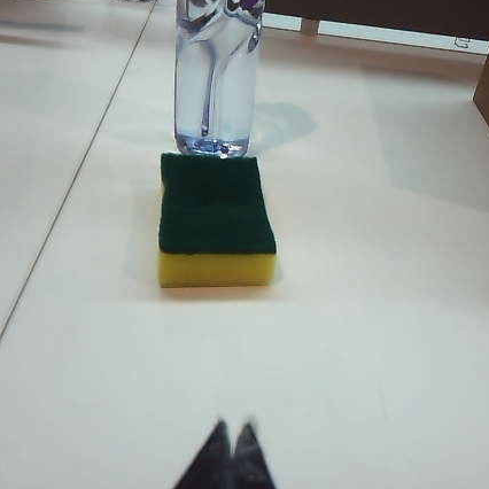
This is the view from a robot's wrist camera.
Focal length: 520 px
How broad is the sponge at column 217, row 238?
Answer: The sponge at column 217, row 238: about 6.7 centimetres.
